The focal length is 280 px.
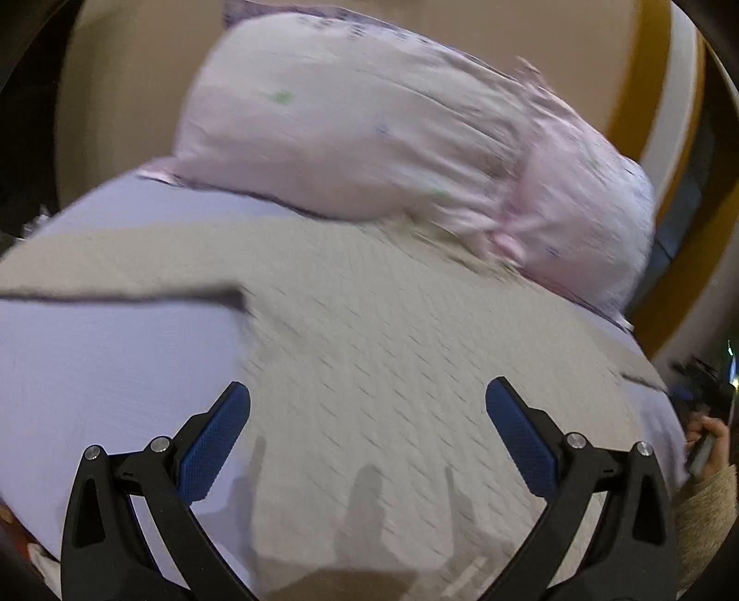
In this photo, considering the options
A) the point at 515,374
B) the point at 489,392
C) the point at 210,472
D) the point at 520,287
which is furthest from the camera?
the point at 520,287

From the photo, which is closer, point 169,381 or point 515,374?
point 169,381

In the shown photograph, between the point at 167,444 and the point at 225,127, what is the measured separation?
1.173ft

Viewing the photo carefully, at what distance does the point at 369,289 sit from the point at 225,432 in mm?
186

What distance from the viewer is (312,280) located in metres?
0.23

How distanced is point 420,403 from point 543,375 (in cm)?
15.4

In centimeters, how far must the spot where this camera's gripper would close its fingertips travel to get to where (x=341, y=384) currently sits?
4.0

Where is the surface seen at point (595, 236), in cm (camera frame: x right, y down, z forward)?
(39.9, -11.6, 36.6)

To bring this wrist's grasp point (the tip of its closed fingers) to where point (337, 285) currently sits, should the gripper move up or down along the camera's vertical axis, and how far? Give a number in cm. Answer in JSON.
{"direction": "up", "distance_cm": 5.1}

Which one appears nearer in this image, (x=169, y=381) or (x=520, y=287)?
(x=169, y=381)

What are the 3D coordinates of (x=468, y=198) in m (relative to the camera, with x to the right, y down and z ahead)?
(0.139, -0.144, 0.352)

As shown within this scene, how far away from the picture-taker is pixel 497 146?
0.33 metres

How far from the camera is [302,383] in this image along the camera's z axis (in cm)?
15.6

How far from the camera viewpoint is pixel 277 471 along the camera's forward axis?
4.44 inches

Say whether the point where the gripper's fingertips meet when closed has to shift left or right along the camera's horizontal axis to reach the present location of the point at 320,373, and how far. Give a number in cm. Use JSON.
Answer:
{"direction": "left", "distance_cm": 2.7}

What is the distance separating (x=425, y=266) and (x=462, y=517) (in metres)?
0.26

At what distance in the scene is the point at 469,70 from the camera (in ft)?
0.91

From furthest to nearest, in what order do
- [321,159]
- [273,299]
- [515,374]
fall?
[321,159]
[515,374]
[273,299]

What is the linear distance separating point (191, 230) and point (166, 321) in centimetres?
12.4

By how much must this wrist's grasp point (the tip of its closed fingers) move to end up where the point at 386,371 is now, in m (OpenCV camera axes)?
(0.014, 0.010, 0.055)

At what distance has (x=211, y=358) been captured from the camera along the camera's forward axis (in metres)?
0.15

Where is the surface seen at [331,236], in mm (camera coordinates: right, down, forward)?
(-37, -73, 305)

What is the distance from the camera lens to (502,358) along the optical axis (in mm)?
235

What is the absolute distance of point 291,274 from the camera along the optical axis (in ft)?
0.75

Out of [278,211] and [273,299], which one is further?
[278,211]

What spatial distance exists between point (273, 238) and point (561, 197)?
16.96 inches

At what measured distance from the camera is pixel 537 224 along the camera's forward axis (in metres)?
0.39
